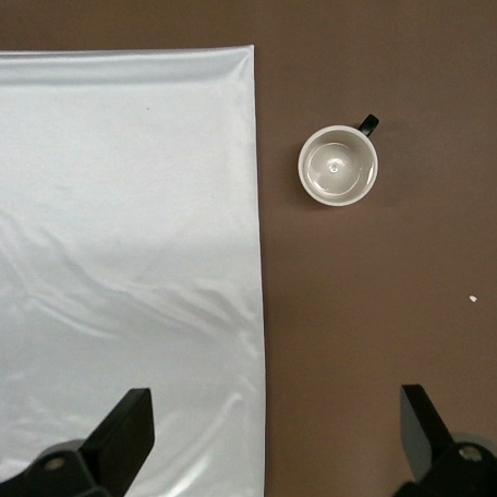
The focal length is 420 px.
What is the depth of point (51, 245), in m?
0.607
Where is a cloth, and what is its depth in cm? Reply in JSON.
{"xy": [108, 269], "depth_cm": 60.9}
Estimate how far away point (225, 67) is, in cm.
57.7
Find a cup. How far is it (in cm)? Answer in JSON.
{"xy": [338, 160], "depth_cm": 58.5}
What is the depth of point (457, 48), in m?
0.571
